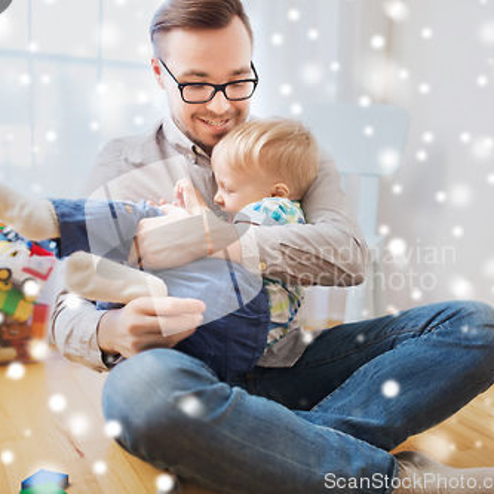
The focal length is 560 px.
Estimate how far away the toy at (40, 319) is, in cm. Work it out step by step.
Opposite edges: (41, 303), (38, 338)
Physical size: about 10.8 cm
Size in the image = sqrt((41 - 38)^2 + (338 - 303)^2) = 35 px
Distance = focal length * physical size / size in the image = 560 * 10.8 / 35 = 172.8 cm
